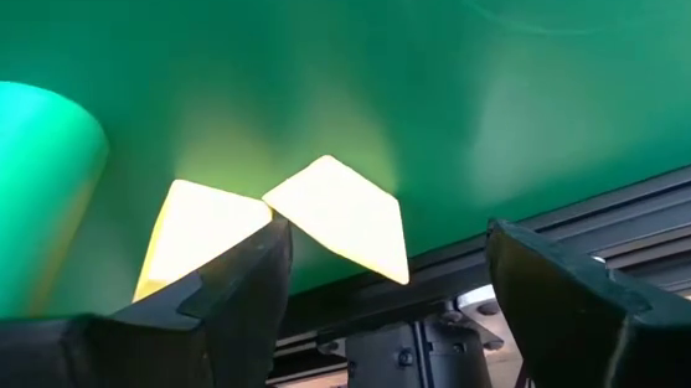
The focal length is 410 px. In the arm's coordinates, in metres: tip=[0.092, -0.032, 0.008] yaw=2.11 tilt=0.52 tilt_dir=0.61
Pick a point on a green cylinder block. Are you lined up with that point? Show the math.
Green cylinder block: at (29, 141)
Going straight down, the gripper lands at: (389, 181)
Error right in the picture ≈ -0.078 m
Error up in the picture ≈ 0.035 m
Picture right, in the arm's axes = (cos(yaw), sin(yaw)) = (cos(2.11), sin(2.11)) = (-0.513, 0.858)
Picture up, in the arm's axes = (-sin(yaw), cos(yaw)) = (-0.858, -0.513)
Move = error right × picture right + error up × picture up = -0.078 × (-0.513, 0.858) + 0.035 × (-0.858, -0.513) = (0.010, -0.085) m
Target = tip + move = (0.092, -0.032) + (0.010, -0.085) = (0.102, -0.117) m
Length of the move = √(0.010² + (-0.085)²) = 0.086 m
Lined up (within 0.02 m)? 0.086 ≥ 0.02, so no
